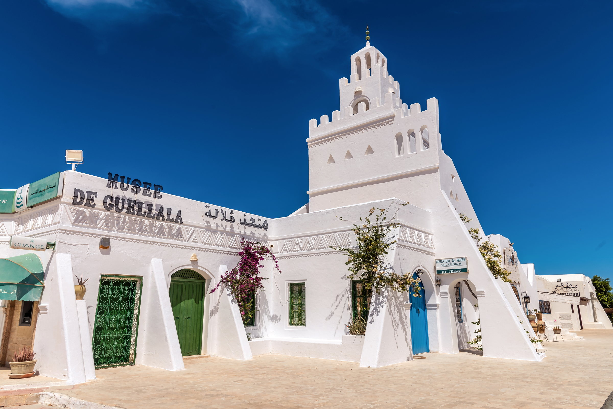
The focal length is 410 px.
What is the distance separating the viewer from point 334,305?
40.7 feet

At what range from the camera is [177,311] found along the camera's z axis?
37.7 ft

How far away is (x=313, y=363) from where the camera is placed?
10734mm

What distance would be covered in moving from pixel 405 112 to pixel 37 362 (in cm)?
1361

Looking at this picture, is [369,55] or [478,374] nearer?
[478,374]

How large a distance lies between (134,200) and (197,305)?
3620 mm

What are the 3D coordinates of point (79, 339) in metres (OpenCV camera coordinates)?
(-4.55, 2.71, 8.18)

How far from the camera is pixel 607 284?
39219mm

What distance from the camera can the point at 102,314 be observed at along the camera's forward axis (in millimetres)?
9617

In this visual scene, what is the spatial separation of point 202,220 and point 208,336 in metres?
3.39

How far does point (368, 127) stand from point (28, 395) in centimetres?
1314

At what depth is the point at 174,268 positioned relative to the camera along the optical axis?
443 inches

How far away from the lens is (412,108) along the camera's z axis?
15.0 m

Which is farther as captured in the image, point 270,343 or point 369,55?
point 369,55

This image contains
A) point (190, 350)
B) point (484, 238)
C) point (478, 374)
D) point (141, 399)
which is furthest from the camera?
point (484, 238)

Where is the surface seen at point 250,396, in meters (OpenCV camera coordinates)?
(-0.93, 3.17, 6.76)

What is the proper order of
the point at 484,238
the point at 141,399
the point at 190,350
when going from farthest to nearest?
1. the point at 484,238
2. the point at 190,350
3. the point at 141,399

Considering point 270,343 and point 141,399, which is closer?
point 141,399

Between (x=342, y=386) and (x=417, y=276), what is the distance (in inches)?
231

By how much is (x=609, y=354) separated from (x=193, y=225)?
12.9m

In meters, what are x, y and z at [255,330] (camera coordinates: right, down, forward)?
(-1.64, 4.01, 12.99)

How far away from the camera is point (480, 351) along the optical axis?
41.7ft

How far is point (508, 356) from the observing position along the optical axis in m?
11.1
